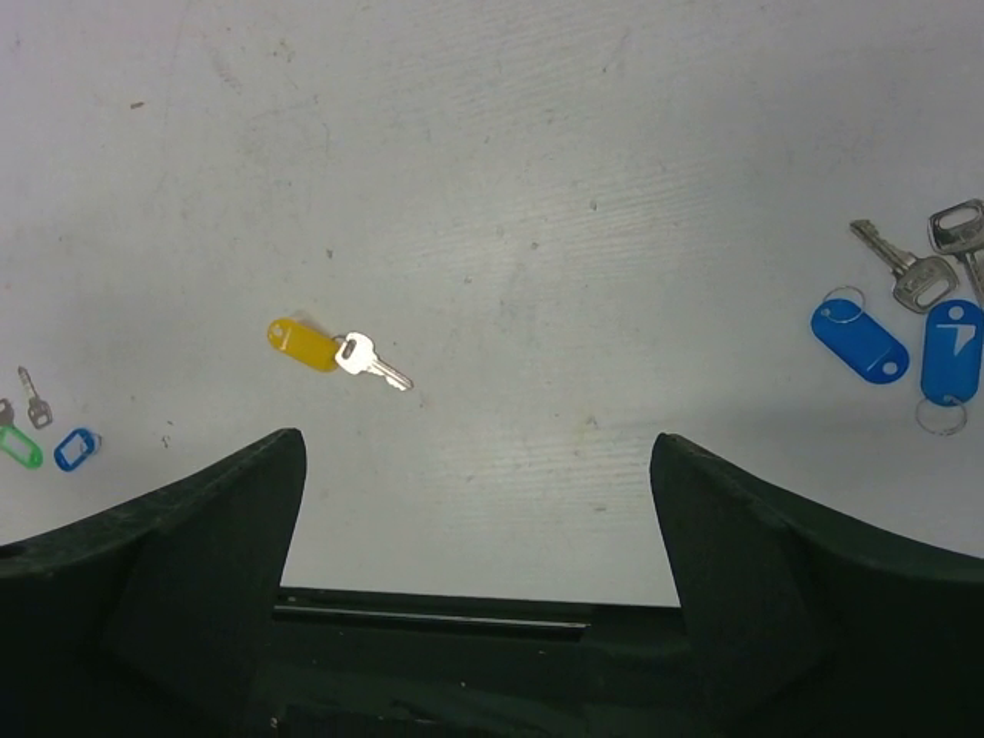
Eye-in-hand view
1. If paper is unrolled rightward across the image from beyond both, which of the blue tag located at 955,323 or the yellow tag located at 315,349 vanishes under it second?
the blue tag
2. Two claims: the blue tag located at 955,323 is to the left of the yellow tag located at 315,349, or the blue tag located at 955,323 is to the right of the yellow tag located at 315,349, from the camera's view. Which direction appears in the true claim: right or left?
right
